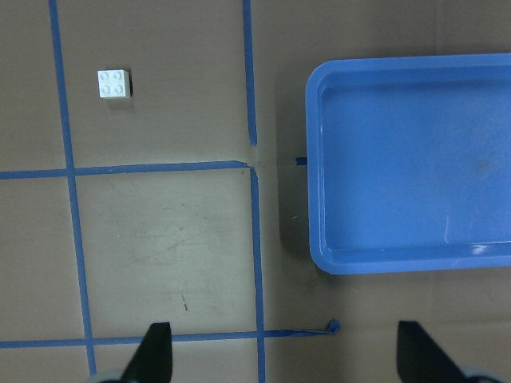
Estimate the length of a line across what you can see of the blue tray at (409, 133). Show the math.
Real span ≈ 26.4 cm
Edge pixels: (407, 57), (413, 270)
Apparent span = sqrt((413 - 407)^2 + (270 - 57)^2) = 213 px
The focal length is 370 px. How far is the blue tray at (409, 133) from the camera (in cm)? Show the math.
Depth = focal length * real span / apparent span = 370 * 26.4 / 213 = 45.9 cm
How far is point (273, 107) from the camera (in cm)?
47.8
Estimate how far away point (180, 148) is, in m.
0.48
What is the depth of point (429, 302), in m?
0.51
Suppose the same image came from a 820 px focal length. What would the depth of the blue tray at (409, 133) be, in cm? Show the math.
Depth = focal length * real span / apparent span = 820 * 26.4 / 213 = 101.6 cm
